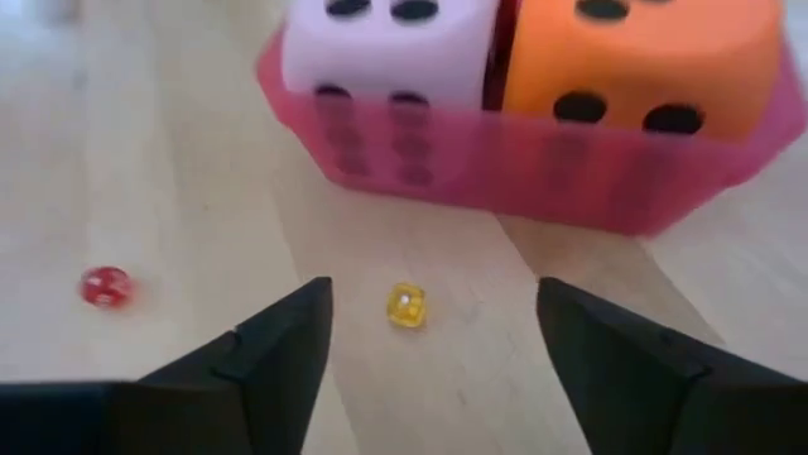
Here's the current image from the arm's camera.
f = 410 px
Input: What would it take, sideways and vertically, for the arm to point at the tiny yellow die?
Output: Approximately 1.0 cm to the left and 3.3 cm down.
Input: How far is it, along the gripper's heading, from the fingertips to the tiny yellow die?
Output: Roughly 5.1 cm ahead of the tips.
